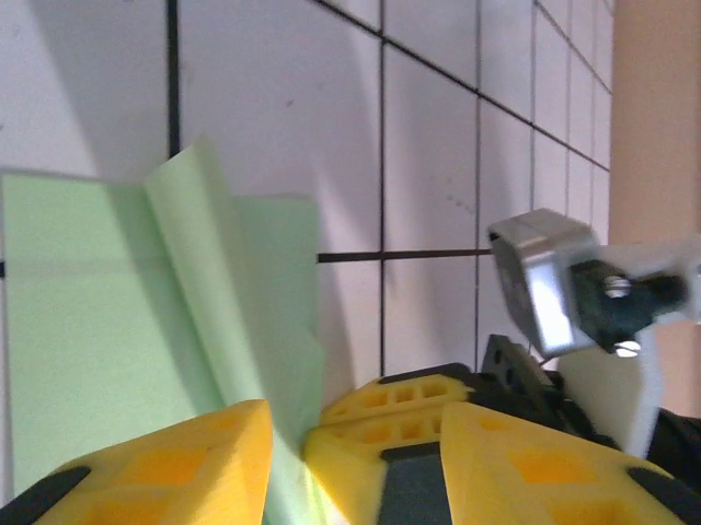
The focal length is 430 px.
For this image, is the camera closer to point (375,413) or not, when compared with point (502,155)? Return a boolean. -> True
Is the gap between the camera and point (251,302) smaller than 300 mm? Return a boolean. -> True
How far away from the viewer does point (58,223) sit (millimeters)? -> 104 mm
Of the two, point (277,245) and point (80,106), which one is farther back? -> Point (277,245)
How far is point (286,299) from where the picture was taken (millimeters)? -> 159 mm
